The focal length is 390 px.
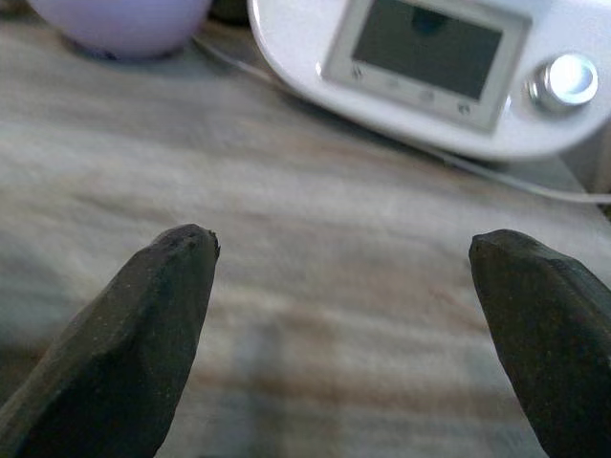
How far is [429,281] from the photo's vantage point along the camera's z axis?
0.166m

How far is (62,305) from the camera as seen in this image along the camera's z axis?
0.119 metres

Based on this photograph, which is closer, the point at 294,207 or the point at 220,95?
the point at 294,207

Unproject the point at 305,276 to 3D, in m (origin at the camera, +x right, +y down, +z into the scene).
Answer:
(0.000, 0.019, 0.152)

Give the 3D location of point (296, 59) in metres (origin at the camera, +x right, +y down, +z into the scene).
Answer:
(-0.005, -0.102, 0.233)

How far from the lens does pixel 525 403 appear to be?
0.077 metres

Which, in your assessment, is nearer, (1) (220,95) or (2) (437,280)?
(2) (437,280)

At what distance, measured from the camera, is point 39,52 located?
8.82 inches

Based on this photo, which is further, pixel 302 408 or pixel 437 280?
pixel 437 280

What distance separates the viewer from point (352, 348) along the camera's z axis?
0.438 ft

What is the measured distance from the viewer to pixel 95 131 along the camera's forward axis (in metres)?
0.184

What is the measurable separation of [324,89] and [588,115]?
15.5cm

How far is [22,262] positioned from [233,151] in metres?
0.105

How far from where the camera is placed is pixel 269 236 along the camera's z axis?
163mm

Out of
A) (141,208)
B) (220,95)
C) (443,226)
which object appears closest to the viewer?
(141,208)

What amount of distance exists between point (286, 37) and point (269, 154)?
0.081 metres

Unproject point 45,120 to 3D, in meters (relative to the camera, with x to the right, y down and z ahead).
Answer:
(-0.121, -0.050, 0.180)

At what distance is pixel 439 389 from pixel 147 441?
97 millimetres

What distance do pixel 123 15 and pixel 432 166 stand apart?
0.706 ft

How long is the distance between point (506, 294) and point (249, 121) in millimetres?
176

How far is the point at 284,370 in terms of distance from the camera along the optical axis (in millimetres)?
122

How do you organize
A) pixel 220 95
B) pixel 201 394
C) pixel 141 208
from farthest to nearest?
pixel 220 95, pixel 141 208, pixel 201 394

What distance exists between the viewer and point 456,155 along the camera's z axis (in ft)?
0.824
